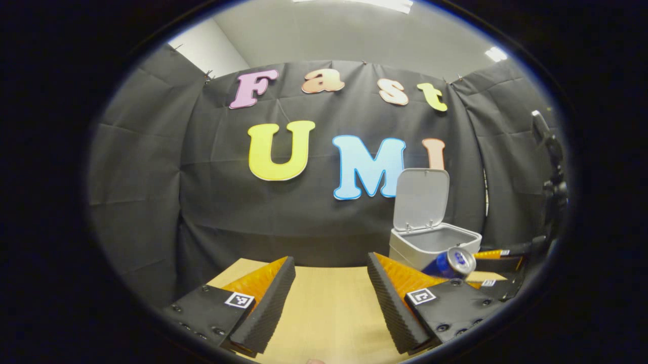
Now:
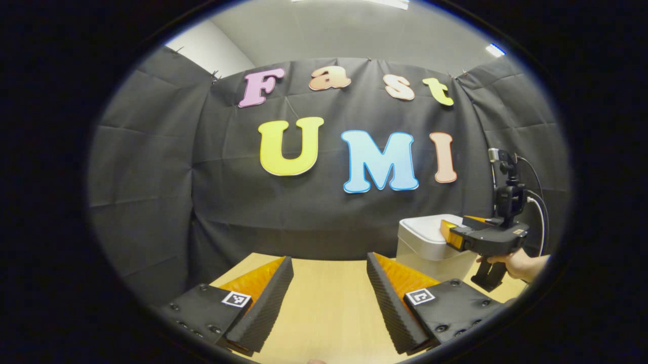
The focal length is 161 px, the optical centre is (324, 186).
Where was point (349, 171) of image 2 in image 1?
[339, 177]
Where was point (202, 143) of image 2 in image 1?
[191, 145]
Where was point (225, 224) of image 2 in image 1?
[213, 228]
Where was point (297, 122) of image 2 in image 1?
[288, 126]
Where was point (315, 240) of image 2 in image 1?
[305, 246]
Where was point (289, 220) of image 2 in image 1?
[278, 226]
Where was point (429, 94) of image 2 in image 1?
[423, 99]
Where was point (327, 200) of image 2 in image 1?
[317, 206]
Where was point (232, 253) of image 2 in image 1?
[220, 258]
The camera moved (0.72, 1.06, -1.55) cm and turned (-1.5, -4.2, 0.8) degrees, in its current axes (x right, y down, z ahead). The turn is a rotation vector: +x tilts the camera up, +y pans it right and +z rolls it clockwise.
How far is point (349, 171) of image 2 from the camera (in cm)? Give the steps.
Same point in image 1: (339, 177)
Lens distortion: small
Without the rotation = (339, 177) rotated by (1.5, 4.2, -0.8) degrees = (351, 172)
Shift in x = 351 − 349 = 2 px, too small to triangulate
Depth by eye ≈ 70.8 cm
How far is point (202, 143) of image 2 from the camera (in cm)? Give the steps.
Same point in image 1: (191, 145)
Lens distortion: too large to triangulate
Depth by eye ≈ 76.2 cm
